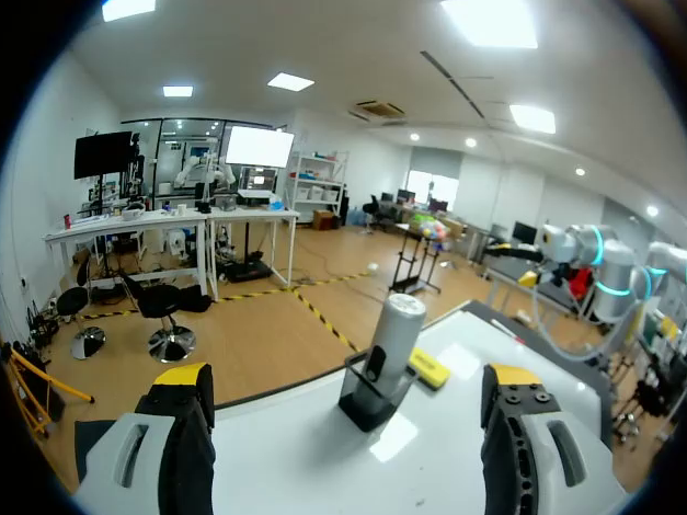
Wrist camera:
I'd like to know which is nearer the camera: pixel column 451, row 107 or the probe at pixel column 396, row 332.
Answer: The probe at pixel column 396, row 332.
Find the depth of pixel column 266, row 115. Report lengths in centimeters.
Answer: 457.0 centimeters.
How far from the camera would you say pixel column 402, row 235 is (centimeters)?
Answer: 559.0 centimeters.
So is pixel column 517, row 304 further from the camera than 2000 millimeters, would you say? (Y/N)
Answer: Y.
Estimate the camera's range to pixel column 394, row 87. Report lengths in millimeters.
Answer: 2542 millimeters.
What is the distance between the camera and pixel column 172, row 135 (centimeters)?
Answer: 367.8 centimeters.
